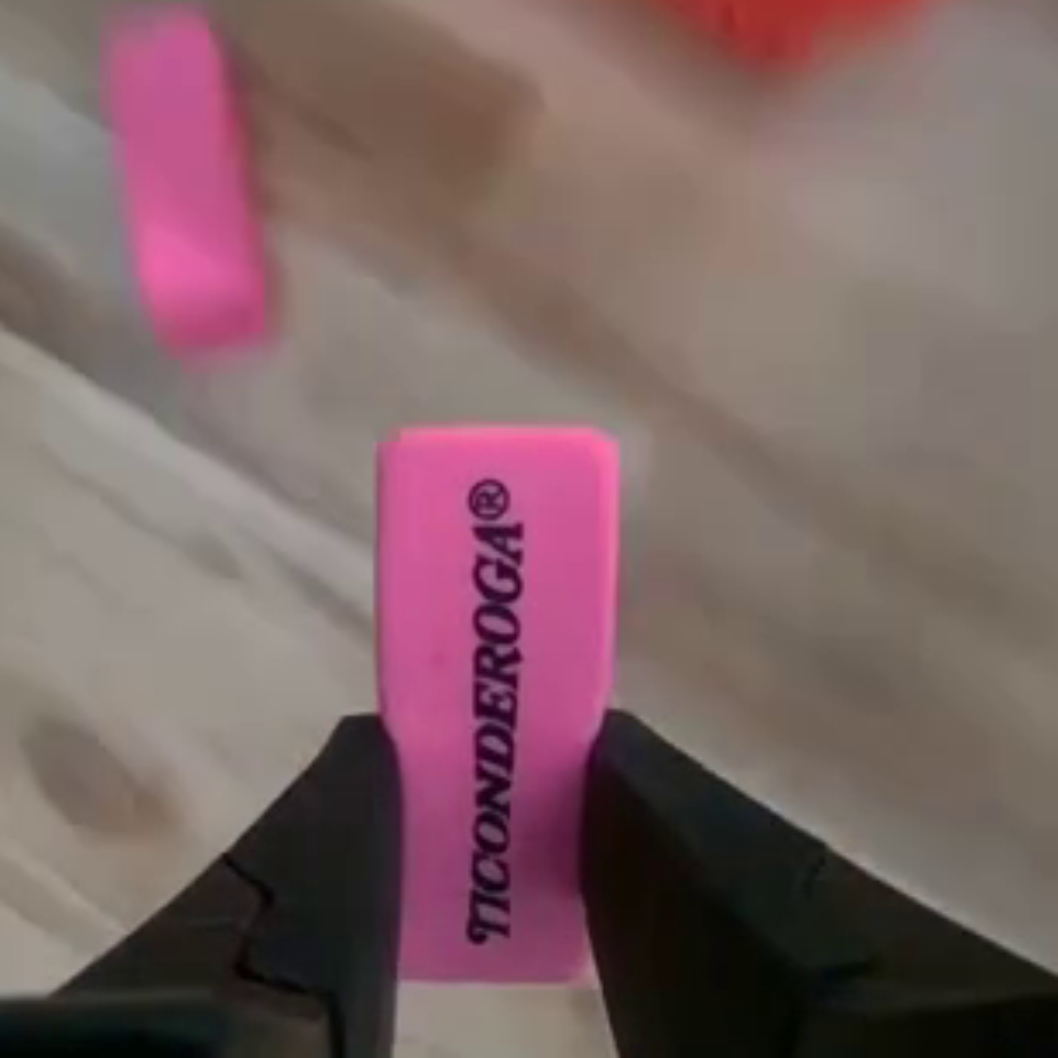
Point to a pink eraser.
(x=501, y=638)
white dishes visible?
No
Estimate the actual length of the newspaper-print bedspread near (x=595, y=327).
Not in the image
